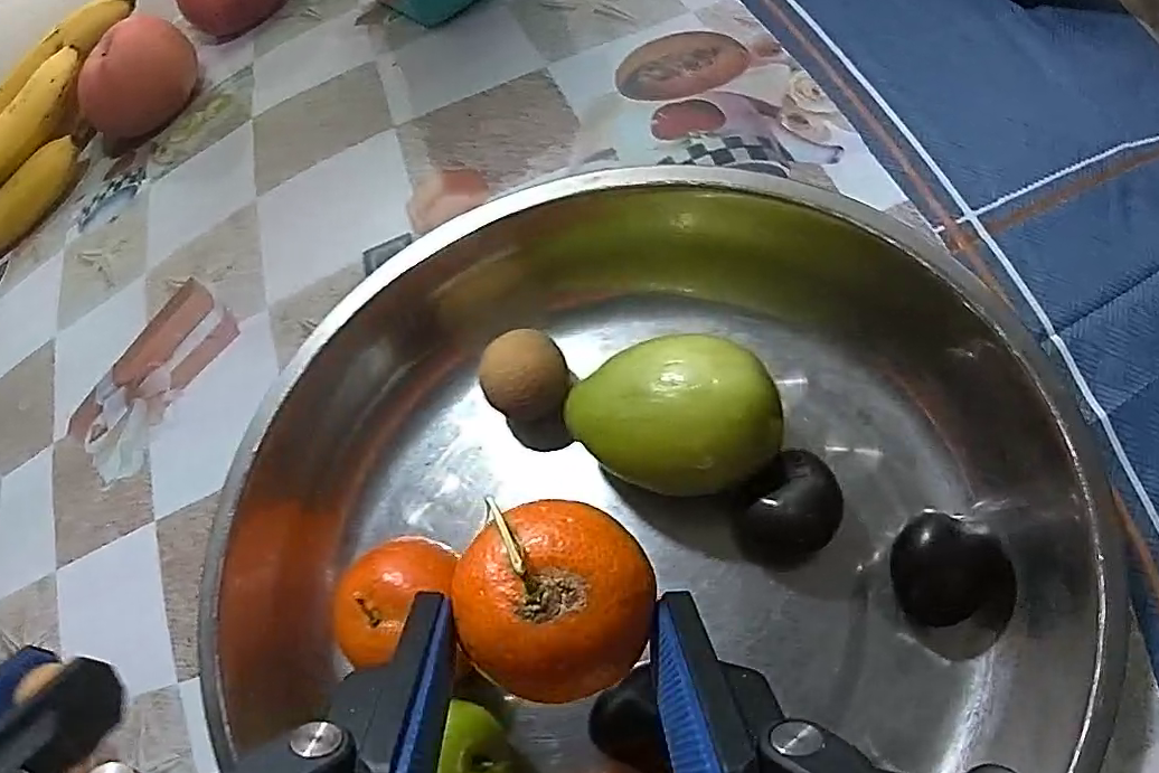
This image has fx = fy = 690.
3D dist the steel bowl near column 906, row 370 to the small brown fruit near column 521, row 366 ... 11cm
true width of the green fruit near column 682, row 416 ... 5cm
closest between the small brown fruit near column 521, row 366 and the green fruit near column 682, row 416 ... The green fruit
